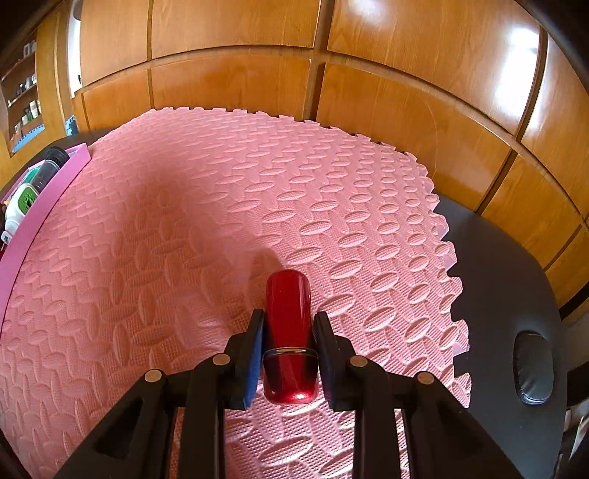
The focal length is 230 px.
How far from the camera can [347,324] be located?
0.433 feet

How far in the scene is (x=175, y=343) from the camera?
0.362ft

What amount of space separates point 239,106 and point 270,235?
1.107 ft

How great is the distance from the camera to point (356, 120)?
1.052ft

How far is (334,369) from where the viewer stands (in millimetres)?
77

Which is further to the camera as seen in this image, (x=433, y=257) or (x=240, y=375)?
(x=433, y=257)

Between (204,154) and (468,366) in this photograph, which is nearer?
(468,366)

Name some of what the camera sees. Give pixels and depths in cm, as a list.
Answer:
- mat [184,220]: 16.8 cm
- glossy red cylinder [289,324]: 10.5 cm

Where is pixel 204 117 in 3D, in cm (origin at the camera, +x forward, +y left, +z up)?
(31.9, 14.9, 24.4)

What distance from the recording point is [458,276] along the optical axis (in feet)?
0.57

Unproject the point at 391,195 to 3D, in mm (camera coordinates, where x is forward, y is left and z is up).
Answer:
(229, -113, 69)

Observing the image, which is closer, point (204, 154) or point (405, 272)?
point (405, 272)

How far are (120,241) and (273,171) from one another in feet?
0.53

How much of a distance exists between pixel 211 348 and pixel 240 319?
0.03 m

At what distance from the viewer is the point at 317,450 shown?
0.275 feet

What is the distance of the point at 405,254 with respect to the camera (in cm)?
17.6

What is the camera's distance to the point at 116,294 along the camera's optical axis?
0.393 ft

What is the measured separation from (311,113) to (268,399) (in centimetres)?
40.4
